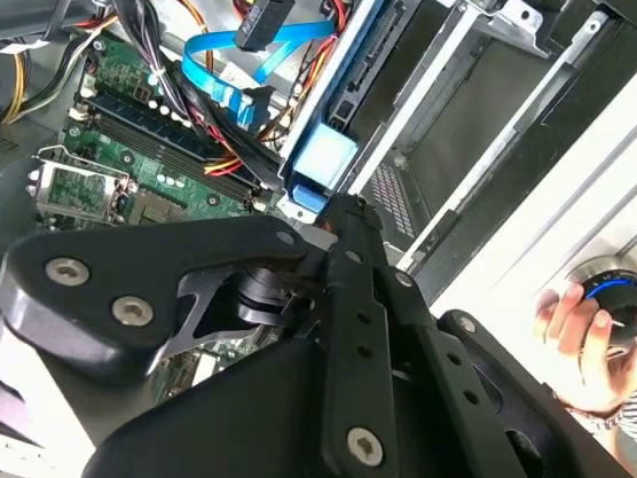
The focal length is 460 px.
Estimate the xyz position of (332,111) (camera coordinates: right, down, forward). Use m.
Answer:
(0.007, -0.058, 0.210)

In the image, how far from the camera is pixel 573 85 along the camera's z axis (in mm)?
180

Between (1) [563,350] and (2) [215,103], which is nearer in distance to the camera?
(2) [215,103]

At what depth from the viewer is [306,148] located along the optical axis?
0.215 metres

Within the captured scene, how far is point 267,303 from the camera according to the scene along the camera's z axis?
0.109 m

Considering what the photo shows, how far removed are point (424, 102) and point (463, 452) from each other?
1.046 feet

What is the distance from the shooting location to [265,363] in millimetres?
77

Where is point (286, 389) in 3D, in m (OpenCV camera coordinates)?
(-0.005, 0.025, 0.074)

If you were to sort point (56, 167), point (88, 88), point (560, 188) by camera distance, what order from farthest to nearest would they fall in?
point (560, 188), point (56, 167), point (88, 88)

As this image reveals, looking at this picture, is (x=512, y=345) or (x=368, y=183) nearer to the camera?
(x=368, y=183)

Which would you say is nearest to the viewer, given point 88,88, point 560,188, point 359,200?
point 359,200

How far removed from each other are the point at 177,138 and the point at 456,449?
1.019 feet

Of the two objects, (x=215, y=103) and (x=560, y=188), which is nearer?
(x=215, y=103)

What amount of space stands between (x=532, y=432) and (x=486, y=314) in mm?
385

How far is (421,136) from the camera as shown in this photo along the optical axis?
0.362m

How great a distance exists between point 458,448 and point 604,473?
0.035 meters

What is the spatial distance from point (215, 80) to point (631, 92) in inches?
13.12

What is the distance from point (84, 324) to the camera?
0.064 meters

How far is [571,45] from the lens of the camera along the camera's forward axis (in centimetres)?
17.8

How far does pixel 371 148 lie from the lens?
219mm

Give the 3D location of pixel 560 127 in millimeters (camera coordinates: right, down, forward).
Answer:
(101, -46, 188)

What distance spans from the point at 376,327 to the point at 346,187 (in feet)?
0.472

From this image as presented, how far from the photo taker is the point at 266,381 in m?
0.074
